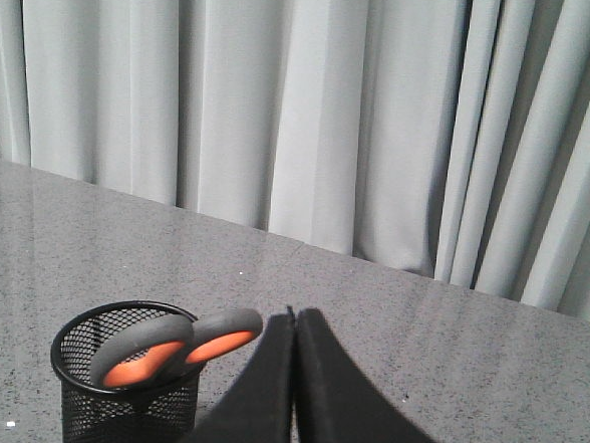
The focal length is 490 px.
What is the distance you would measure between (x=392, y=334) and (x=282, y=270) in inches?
6.47

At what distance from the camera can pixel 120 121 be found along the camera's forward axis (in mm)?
791

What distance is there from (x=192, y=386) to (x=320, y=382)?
0.23 metres

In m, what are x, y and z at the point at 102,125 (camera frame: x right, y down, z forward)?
(-0.319, -0.160, 0.820)

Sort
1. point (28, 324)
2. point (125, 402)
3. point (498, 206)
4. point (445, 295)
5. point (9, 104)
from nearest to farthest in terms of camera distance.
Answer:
point (125, 402) → point (28, 324) → point (445, 295) → point (498, 206) → point (9, 104)

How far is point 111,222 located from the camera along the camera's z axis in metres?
0.68

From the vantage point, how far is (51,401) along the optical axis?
1.228 feet

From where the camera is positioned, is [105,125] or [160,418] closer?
[160,418]

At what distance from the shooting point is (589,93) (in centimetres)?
61.5

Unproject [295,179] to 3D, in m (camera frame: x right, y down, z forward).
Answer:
(0.001, -0.061, 0.706)

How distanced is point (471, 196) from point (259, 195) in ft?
1.01

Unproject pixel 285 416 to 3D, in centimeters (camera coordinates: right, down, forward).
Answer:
(-0.1, 2.8, 7.2)

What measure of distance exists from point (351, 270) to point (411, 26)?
329mm

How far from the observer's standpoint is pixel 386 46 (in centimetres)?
66.6

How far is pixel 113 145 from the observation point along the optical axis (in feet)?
2.67

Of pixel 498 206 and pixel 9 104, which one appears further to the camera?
pixel 9 104

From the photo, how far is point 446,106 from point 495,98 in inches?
2.40

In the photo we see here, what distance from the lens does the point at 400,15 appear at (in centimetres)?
64.7

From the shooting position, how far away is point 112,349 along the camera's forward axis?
0.23 m

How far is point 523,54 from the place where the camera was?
61.4 centimetres

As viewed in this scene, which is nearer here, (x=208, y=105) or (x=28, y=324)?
(x=28, y=324)

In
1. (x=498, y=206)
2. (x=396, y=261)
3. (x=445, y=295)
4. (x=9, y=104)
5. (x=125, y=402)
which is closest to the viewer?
(x=125, y=402)

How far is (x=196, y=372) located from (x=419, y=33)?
0.53m
